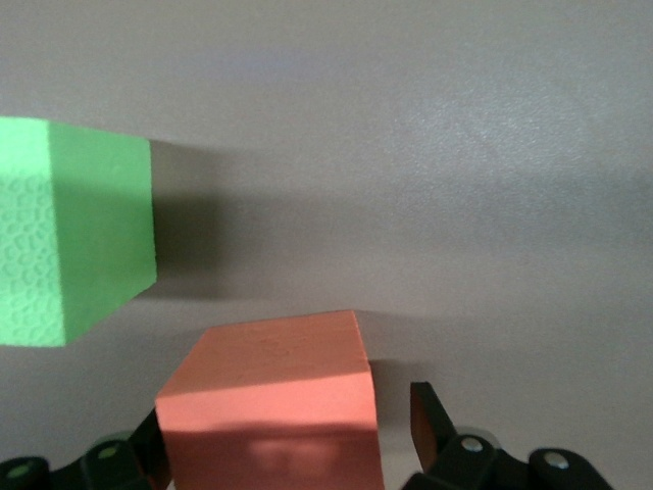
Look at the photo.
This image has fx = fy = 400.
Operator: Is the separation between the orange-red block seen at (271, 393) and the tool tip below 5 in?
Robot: Yes
